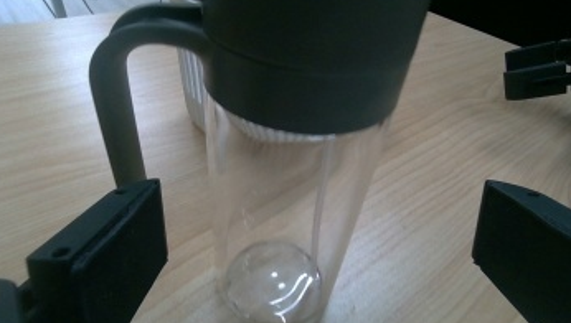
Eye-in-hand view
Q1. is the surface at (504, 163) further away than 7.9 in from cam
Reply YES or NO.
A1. YES

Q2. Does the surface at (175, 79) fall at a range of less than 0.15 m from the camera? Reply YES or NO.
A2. NO

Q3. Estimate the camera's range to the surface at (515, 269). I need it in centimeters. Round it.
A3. 8 cm

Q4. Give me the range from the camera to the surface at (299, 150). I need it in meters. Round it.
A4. 0.10 m

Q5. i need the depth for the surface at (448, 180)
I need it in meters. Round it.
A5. 0.26 m

